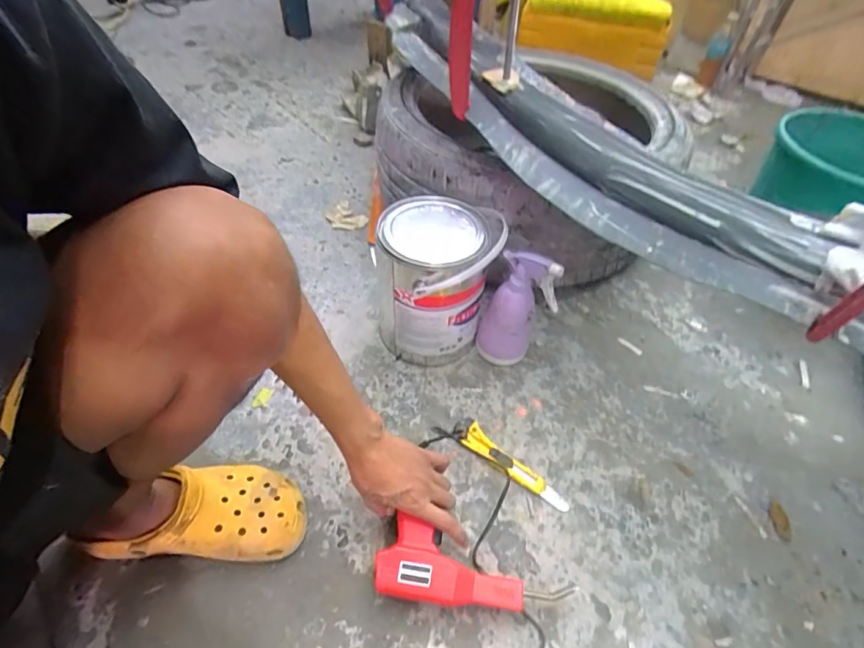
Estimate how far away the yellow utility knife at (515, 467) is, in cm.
64.3
